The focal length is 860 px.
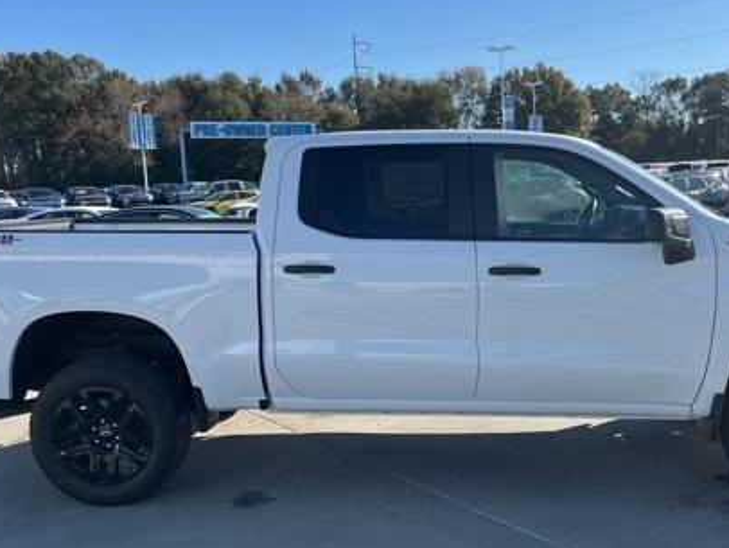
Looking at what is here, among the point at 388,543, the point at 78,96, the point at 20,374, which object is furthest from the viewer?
the point at 78,96

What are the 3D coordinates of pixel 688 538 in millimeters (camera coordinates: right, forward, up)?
(1557, 3983, -1270)

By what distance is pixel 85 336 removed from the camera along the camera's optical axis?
498 cm

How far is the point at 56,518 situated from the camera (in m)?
4.67

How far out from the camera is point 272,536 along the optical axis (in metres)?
4.28

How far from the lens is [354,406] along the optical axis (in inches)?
180

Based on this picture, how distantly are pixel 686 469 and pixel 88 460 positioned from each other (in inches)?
134

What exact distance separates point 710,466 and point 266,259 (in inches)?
113

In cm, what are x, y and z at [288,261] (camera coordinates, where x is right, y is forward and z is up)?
(-39, 447, 6)

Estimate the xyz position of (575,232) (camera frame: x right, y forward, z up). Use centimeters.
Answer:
(108, 431, 21)

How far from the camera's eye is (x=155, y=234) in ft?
15.1

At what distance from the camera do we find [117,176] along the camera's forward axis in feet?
248

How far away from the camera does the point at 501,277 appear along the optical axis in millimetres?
4267

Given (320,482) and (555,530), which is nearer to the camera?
(555,530)

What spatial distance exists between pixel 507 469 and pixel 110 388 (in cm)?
230

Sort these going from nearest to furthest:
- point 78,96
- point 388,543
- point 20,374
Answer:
point 388,543 → point 20,374 → point 78,96

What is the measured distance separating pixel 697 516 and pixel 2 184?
7844cm

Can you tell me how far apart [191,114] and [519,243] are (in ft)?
253

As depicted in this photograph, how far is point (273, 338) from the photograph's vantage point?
14.8 feet

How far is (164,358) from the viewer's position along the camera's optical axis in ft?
16.4

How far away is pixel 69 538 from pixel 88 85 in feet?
248

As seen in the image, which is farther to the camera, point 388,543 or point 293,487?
point 293,487

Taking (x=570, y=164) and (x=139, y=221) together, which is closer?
(x=570, y=164)
